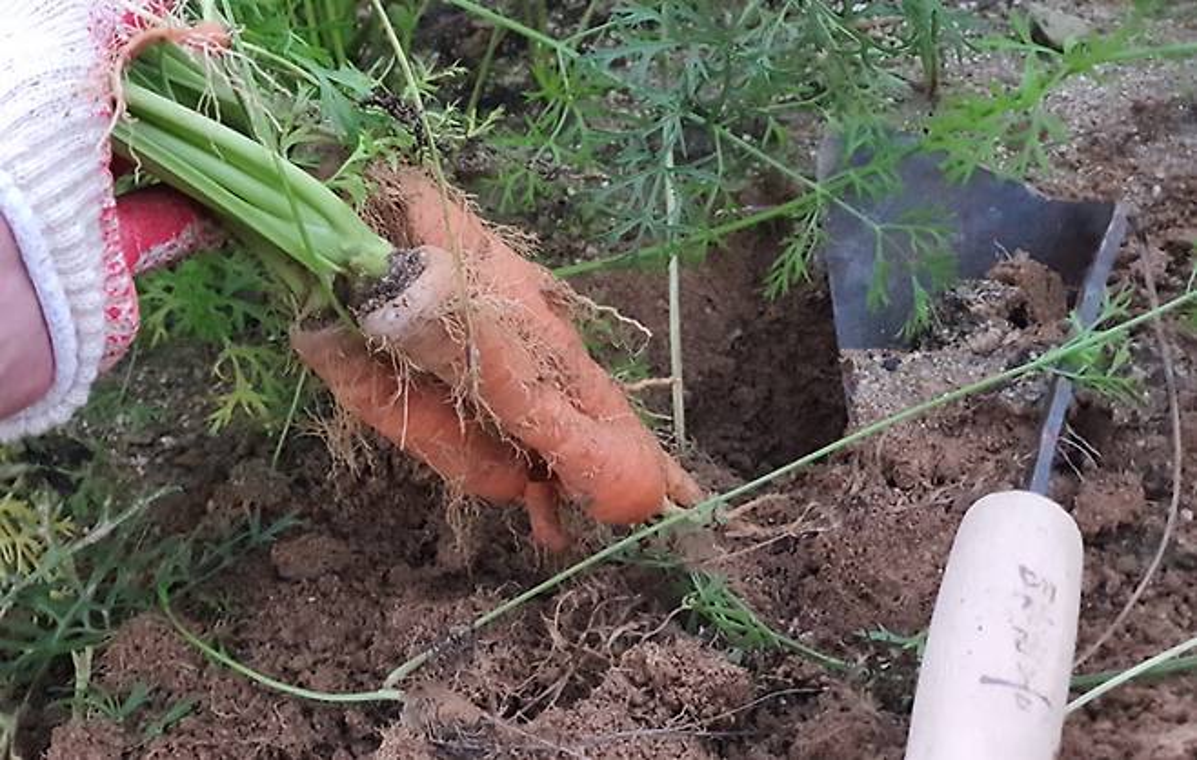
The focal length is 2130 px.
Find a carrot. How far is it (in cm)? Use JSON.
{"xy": [532, 308], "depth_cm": 59.4}
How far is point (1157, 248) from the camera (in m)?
0.635
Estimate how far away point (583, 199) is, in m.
0.678
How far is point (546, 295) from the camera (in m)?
0.609
